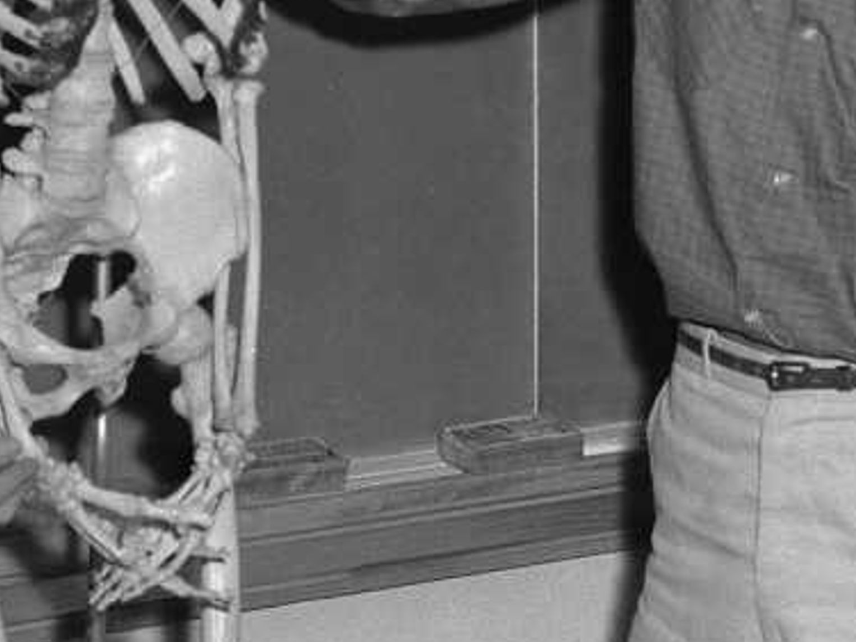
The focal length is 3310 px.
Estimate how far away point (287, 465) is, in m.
3.162
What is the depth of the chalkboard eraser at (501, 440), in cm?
331.1
